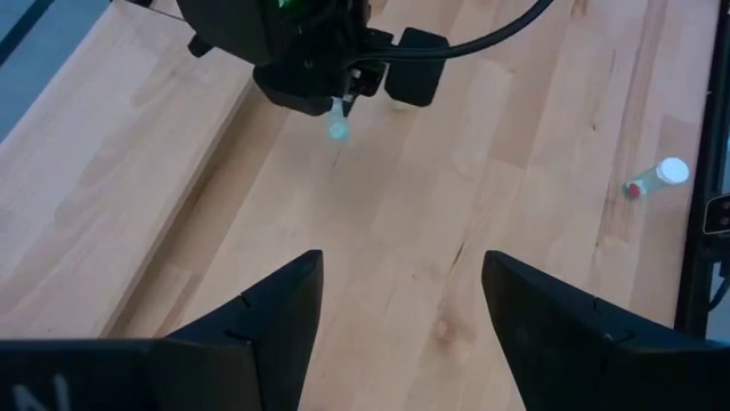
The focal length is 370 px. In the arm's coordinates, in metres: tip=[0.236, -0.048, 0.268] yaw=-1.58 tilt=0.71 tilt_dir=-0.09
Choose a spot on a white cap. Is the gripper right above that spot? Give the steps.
White cap: pixel (673, 170)
Spot straight below the gripper: (360, 324)
Offset right in the picture: about 0.305 m
Offset up in the picture: about 0.142 m
Picture right, in the arm's axes = (cos(yaw), sin(yaw)) = (cos(-1.58), sin(-1.58)) = (-0.009, -1.000)
Picture up, in the arm's axes = (-sin(yaw), cos(yaw)) = (1.000, -0.009)
Move = offset right * picture right + offset up * picture up = 0.305 * (-0.009, -1.000) + 0.142 * (1.000, -0.009) = (0.139, -0.306) m
Goal = tip + move = (0.236, -0.048) + (0.139, -0.306) = (0.375, -0.354) m
Length of the move = sqrt(0.139^2 + (-0.306)^2) = 0.336 m
Lined up (within 0.02 m)? 0.336 >= 0.02, so no
